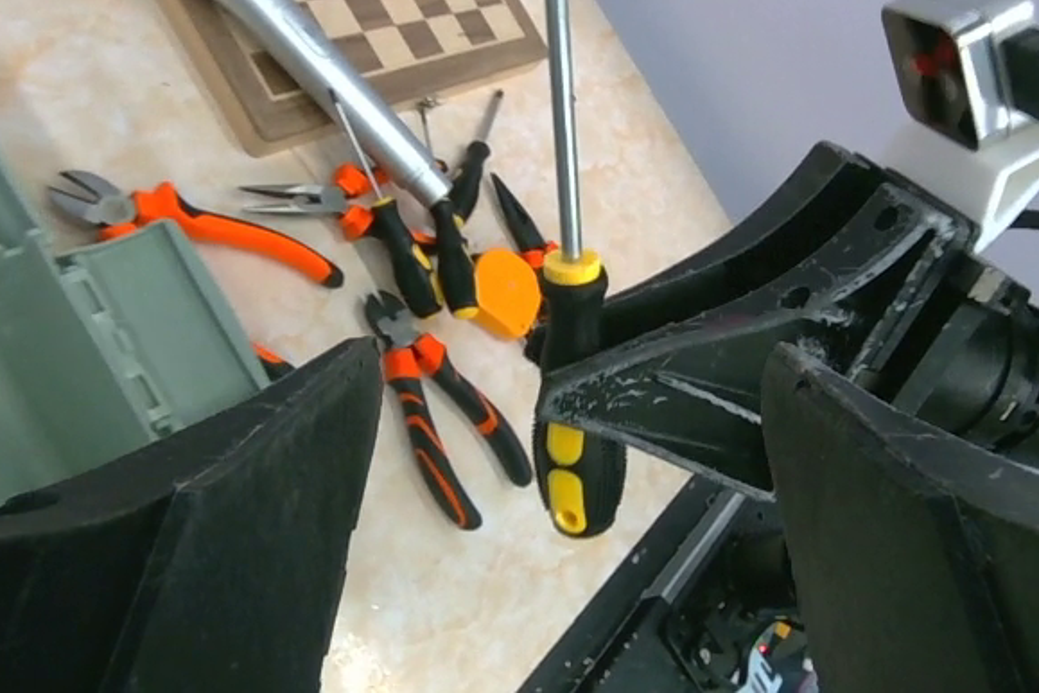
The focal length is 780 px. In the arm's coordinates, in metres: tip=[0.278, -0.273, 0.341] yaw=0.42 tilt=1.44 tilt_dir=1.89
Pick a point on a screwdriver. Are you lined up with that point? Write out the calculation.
Screwdriver: at (580, 460)
Going straight down, the gripper lands at: (156, 573)
Gap right in the image ≈ 0.064 m
Gap up in the image ≈ 0.010 m
Image right, in the arm's axes = (cos(yaw), sin(yaw)) = (cos(0.42), sin(0.42)) = (0.913, 0.408)
Image up, in the arm's axes = (-sin(yaw), cos(yaw)) = (-0.408, 0.913)
Move = gap right × image right + gap up × image up = 0.064 × (0.913, 0.408) + 0.010 × (-0.408, 0.913) = (0.054, 0.035) m
Target = tip + move = (0.278, -0.273) + (0.054, 0.035) = (0.332, -0.238) m
Length of the move = √(0.054² + 0.035²) = 0.064 m
Lined up (within 0.02 m)? 0.064 ≥ 0.02, so no
